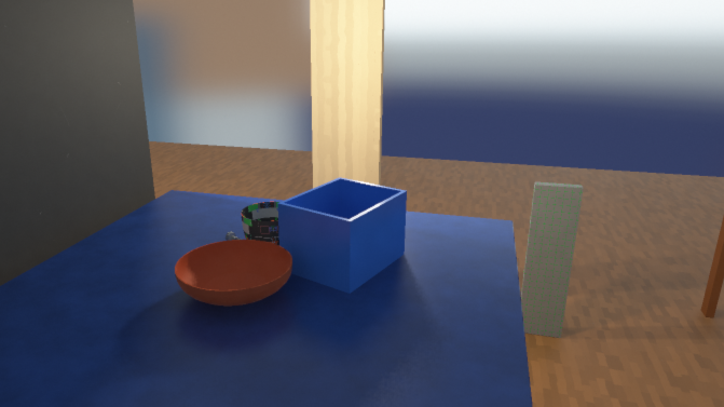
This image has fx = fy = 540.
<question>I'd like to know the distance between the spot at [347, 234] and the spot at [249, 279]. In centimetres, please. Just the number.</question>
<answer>21.7</answer>
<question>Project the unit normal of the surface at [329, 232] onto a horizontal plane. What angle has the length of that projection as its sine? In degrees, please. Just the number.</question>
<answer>90</answer>
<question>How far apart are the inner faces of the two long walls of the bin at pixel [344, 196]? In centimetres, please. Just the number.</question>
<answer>15.2</answer>
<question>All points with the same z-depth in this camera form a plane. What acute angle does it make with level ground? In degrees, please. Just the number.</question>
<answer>70</answer>
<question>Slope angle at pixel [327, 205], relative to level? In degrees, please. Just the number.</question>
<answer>90</answer>
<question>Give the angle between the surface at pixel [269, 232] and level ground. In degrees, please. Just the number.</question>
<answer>84</answer>
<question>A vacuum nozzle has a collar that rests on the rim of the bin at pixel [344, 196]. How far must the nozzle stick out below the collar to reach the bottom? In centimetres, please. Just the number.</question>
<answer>13.4</answer>
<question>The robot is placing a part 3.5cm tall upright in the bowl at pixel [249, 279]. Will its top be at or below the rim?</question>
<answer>Yep.</answer>
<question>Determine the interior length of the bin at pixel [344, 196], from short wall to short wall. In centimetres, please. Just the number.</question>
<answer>19.3</answer>
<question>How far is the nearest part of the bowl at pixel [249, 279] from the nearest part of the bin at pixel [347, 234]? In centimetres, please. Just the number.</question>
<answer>1.0</answer>
